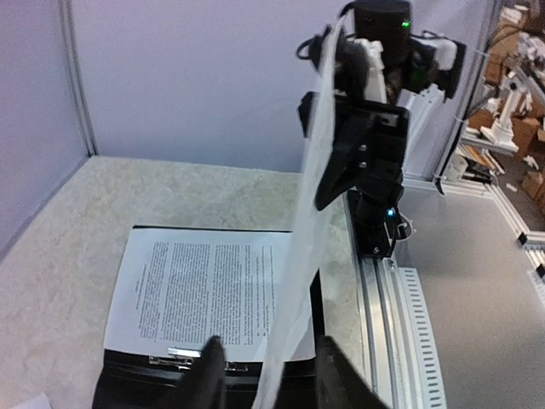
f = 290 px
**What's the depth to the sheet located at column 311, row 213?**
approximately 21.8cm

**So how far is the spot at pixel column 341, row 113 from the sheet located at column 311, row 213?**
approximately 8.8cm

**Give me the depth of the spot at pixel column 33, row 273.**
approximately 41.5cm

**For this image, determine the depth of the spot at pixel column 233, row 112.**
approximately 68.8cm

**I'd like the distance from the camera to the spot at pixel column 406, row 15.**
approximately 21.4cm

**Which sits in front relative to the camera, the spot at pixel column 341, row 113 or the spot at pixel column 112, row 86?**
the spot at pixel column 341, row 113

